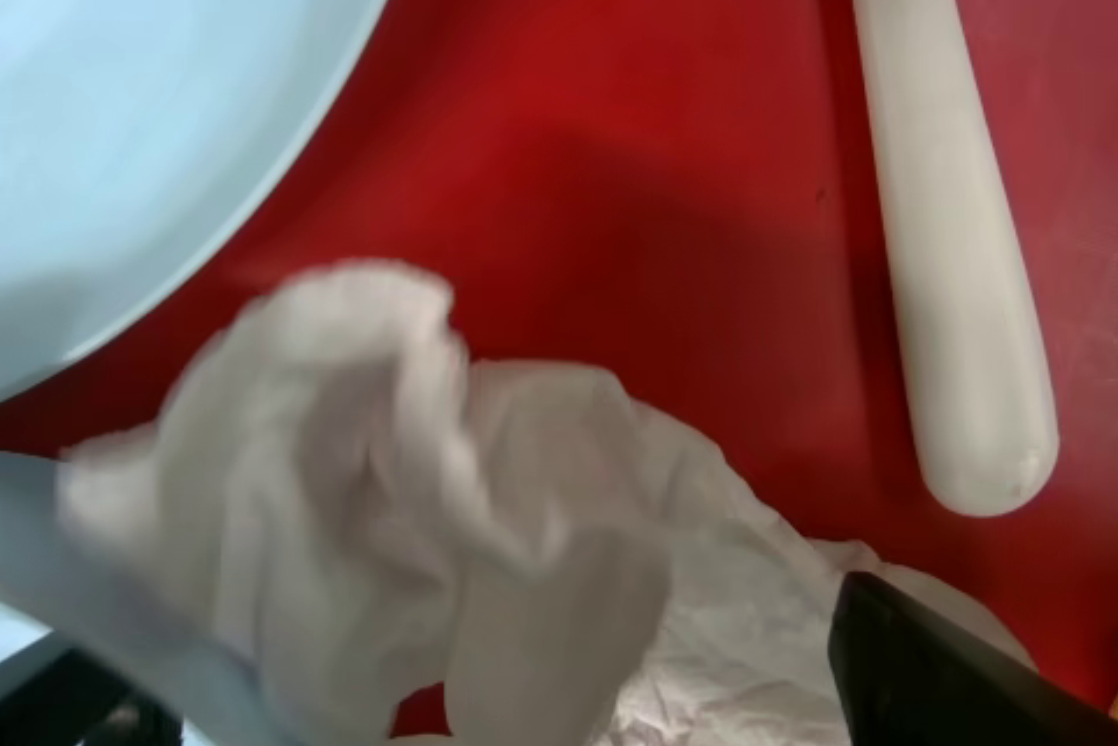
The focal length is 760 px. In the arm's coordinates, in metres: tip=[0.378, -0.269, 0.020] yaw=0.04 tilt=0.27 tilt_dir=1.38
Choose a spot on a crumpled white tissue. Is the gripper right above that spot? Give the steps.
Crumpled white tissue: pixel (400, 505)
Going straight down, the gripper lands at: (505, 548)
Gap right in the picture ~ -0.016 m
Gap up in the picture ~ 0.007 m
Picture right, in the arm's axes = (cos(yaw), sin(yaw)) = (cos(0.04), sin(0.04)) = (0.999, 0.040)
Picture up, in the arm's axes = (-sin(yaw), cos(yaw)) = (-0.040, 0.999)
Move = gap right * picture right + gap up * picture up = -0.016 * (0.999, 0.040) + 0.007 * (-0.040, 0.999) = (-0.016, 0.006) m
Goal = tip + move = (0.378, -0.269) + (-0.016, 0.006) = (0.362, -0.263) m
Distance to move = sqrt((-0.016)**2 + 0.006**2) = 0.017 m
Lined up (within 0.02 m)? 0.017 < 0.02, so yes
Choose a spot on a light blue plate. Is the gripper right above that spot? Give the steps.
Light blue plate: pixel (10, 108)
Going straight down, the gripper lands at: (505, 548)
Gap right in the picture ~ -0.066 m
Gap up in the picture ~ 0.062 m
Picture right, in the arm's axes = (cos(yaw), sin(yaw)) = (cos(0.04), sin(0.04)) = (0.999, 0.040)
Picture up, in the arm's axes = (-sin(yaw), cos(yaw)) = (-0.040, 0.999)
Move = gap right * picture right + gap up * picture up = -0.066 * (0.999, 0.040) + 0.062 * (-0.040, 0.999) = (-0.068, 0.059) m
Goal = tip + move = (0.378, -0.269) + (-0.068, 0.059) = (0.310, -0.210) m
Distance to move = sqrt((-0.068)**2 + 0.059**2) = 0.090 m
Lined up (within 0.02 m)? 0.090 >= 0.02, so no
